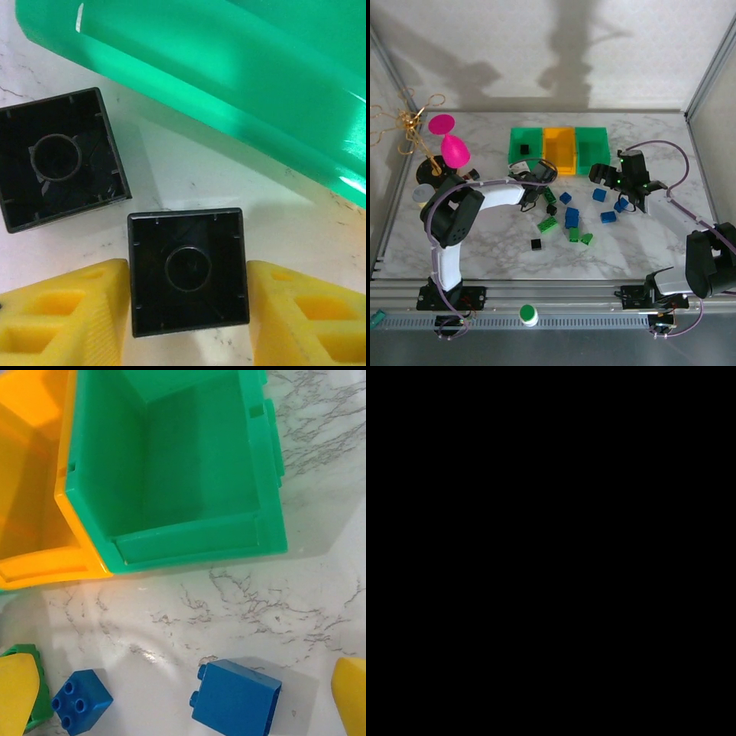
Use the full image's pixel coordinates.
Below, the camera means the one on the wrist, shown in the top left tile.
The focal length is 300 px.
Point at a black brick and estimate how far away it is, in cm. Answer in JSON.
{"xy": [187, 252], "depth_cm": 8.9}
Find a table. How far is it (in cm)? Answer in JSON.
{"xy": [170, 163], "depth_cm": 10.6}
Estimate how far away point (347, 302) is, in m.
0.066
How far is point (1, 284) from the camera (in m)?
0.092
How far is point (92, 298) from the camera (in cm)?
6.8
